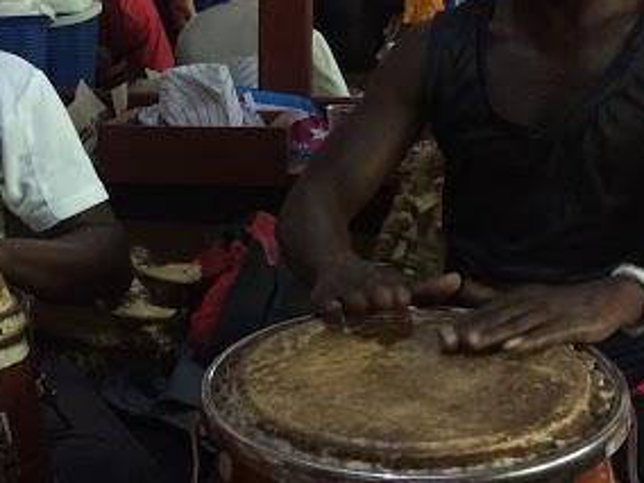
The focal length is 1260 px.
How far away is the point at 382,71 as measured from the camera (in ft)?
8.00

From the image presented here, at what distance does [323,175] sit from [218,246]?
0.54m

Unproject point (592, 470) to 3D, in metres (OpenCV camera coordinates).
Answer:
(0.32, 0.27, 1.54)

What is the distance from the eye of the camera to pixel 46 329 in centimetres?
284

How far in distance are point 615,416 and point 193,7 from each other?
391 centimetres

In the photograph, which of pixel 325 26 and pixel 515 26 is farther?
pixel 325 26

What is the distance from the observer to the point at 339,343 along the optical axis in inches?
69.6

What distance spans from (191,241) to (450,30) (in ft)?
3.33

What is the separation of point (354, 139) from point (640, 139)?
524mm

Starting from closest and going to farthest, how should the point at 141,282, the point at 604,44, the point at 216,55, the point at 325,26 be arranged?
1. the point at 604,44
2. the point at 141,282
3. the point at 216,55
4. the point at 325,26

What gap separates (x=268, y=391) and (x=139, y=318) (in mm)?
1198

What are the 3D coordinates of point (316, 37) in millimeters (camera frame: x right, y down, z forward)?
(-19, -666, 4105)

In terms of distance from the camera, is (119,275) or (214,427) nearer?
(214,427)

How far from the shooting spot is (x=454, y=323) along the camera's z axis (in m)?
1.74

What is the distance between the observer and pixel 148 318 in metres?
2.77

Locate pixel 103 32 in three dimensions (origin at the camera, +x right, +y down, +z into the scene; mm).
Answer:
(-759, -725, 4306)

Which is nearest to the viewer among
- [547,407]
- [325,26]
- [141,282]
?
[547,407]

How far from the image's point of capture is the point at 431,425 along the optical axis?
1503 millimetres

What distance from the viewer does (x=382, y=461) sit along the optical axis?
4.76ft

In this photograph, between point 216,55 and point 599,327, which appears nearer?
point 599,327

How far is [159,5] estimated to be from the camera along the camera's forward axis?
536 cm

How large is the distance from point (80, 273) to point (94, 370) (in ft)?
2.14

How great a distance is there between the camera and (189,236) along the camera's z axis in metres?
3.14
